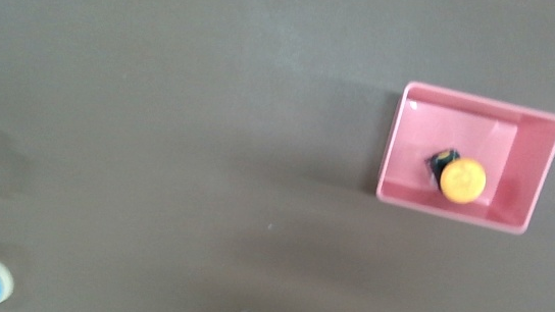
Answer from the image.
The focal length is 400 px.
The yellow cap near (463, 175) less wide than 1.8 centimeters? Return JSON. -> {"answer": false}
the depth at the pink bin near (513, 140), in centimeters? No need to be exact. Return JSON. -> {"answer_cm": 41}
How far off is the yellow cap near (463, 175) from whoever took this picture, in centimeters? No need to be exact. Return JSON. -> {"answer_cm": 35}
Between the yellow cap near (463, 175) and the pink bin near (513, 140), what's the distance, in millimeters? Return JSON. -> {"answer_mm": 111}
